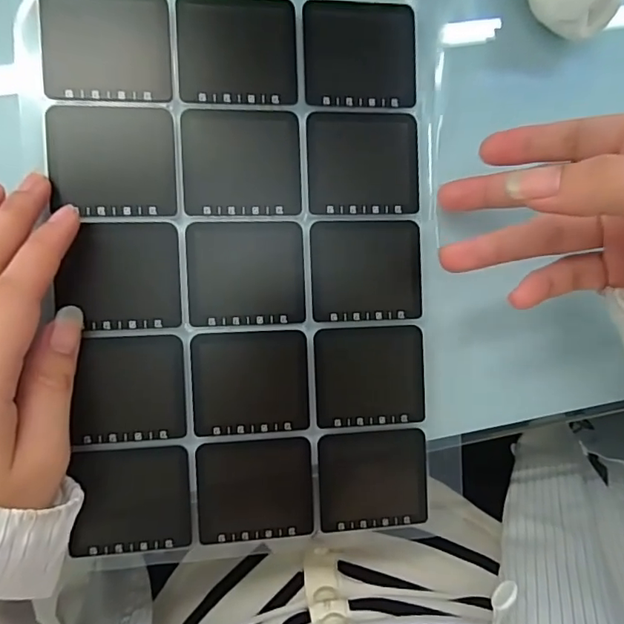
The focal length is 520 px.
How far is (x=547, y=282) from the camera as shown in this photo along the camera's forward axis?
21.5cm

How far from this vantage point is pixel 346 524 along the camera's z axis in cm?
25.8

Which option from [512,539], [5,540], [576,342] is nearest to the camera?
[5,540]

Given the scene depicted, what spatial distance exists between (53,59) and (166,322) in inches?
5.06

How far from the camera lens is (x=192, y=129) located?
252mm

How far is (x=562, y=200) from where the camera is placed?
176 mm

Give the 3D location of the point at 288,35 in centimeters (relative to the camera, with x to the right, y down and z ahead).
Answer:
(-1.1, -13.3, 25.6)

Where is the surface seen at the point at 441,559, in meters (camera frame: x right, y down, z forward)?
(0.086, 0.164, 0.335)

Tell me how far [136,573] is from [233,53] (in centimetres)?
34.6

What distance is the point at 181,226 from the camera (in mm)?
250

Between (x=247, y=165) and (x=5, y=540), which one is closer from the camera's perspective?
(x=5, y=540)

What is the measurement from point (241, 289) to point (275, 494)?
10.3 cm

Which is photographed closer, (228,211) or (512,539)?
(228,211)

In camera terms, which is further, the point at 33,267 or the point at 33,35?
the point at 33,35

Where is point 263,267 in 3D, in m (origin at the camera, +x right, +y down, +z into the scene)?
(-0.023, -0.021, 0.255)

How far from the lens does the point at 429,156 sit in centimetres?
26.2

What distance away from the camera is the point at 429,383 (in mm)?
262

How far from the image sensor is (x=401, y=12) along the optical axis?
0.260 metres

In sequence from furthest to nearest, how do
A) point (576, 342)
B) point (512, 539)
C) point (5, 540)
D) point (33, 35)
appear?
point (512, 539) > point (576, 342) > point (33, 35) > point (5, 540)

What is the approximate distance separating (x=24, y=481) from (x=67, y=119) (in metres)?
0.160

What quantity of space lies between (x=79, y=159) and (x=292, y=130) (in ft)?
0.328

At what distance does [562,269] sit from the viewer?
21.9cm

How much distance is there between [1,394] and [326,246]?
15.1 centimetres
